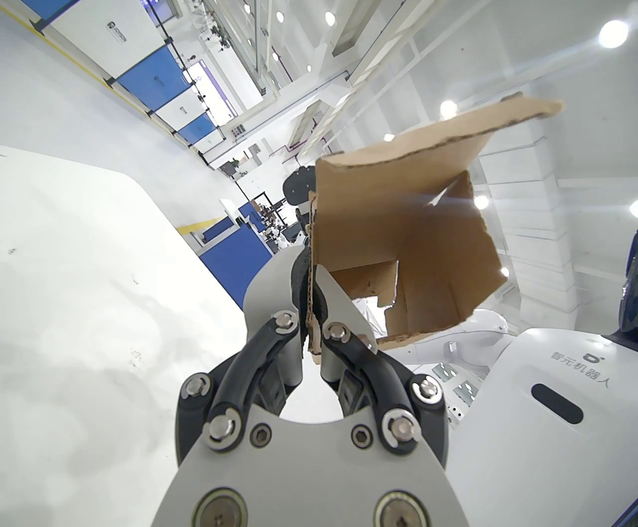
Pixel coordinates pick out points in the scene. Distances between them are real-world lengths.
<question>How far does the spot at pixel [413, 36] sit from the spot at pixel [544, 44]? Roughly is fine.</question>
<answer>approximately 1.9 m</answer>
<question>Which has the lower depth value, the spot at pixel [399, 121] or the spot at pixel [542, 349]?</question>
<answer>the spot at pixel [542, 349]</answer>
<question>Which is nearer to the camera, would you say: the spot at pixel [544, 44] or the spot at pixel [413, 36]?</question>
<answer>the spot at pixel [544, 44]</answer>
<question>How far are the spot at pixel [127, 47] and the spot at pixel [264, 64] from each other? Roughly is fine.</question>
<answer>approximately 4.2 m</answer>
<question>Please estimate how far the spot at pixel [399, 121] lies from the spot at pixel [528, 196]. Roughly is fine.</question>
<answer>approximately 2.8 m</answer>
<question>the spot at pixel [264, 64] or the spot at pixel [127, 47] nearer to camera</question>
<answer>the spot at pixel [127, 47]</answer>
